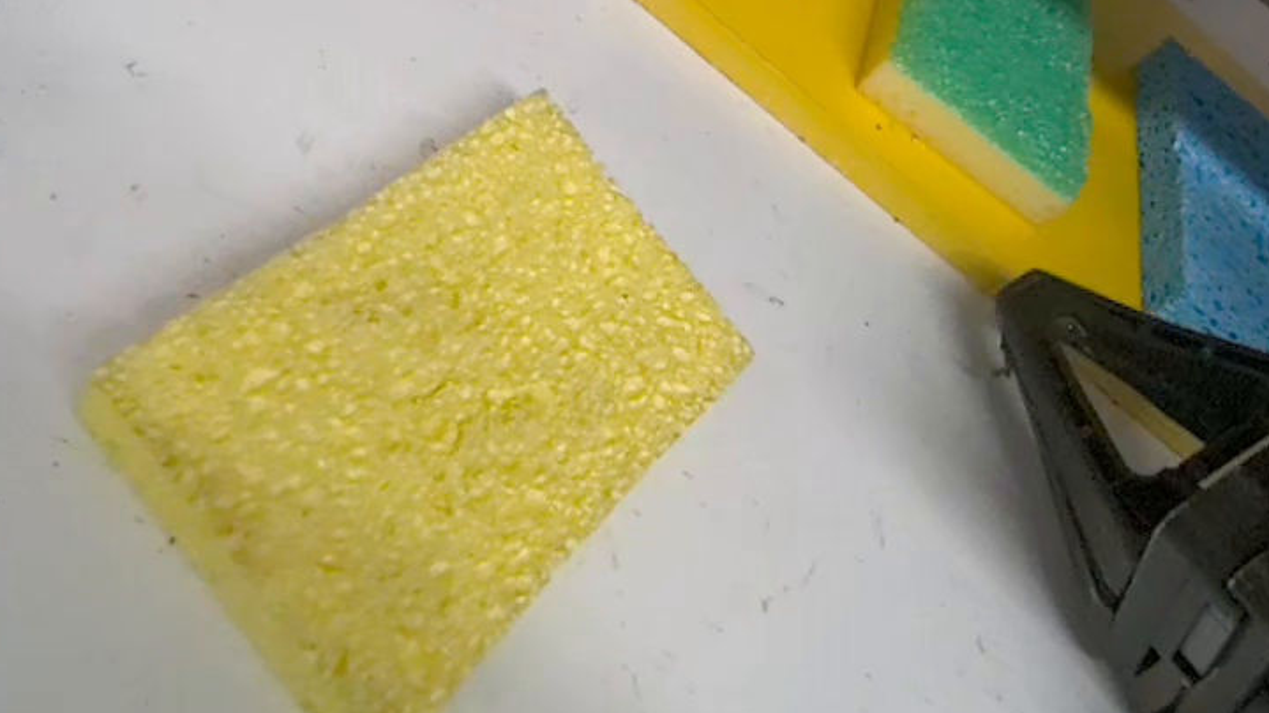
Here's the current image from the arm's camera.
If a gradient fades the image to black at its top edge, which of the yellow sponge at pixel (417,426) or the blue sponge at pixel (1236,223) would be dimmed more?

the blue sponge

If the blue sponge at pixel (1236,223) is handed over to where the yellow sponge at pixel (417,426) sits, which way does it travel in the image, right or left?

left

If a person has spotted the yellow sponge at pixel (417,426), is looking leftward in the picture the right advice for finding the blue sponge at pixel (1236,223)?

no

